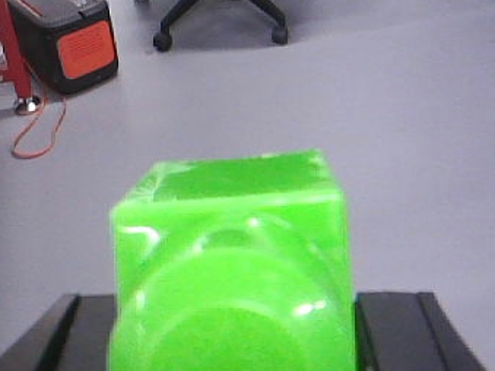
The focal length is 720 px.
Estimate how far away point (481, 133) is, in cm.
190.3
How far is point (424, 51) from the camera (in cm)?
222.1
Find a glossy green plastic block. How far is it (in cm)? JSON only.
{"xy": [224, 241], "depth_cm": 9.2}
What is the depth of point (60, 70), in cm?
204.8
